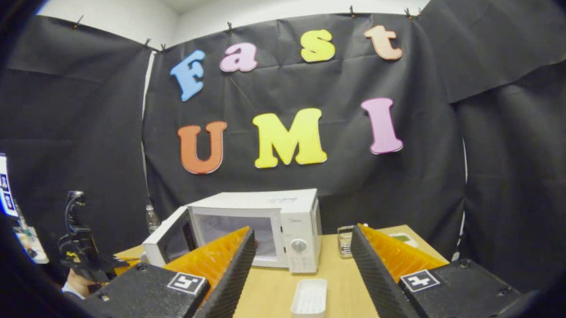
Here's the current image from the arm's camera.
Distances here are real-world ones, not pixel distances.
Going straight from point (x=200, y=30) to point (x=183, y=117) covers 1.141 m.
Looking through the camera, point (x=381, y=138) is about 0.914 m away.
The image puts point (x=259, y=43) at a depth of 1.070 m.
Straight-line distance, point (x=381, y=138) to point (x=259, y=43): 0.933 m.
From where the picture was taken, point (x=157, y=82) is about 1.122 m away.
The distance between the lens and point (x=200, y=30) is 1.482 m.
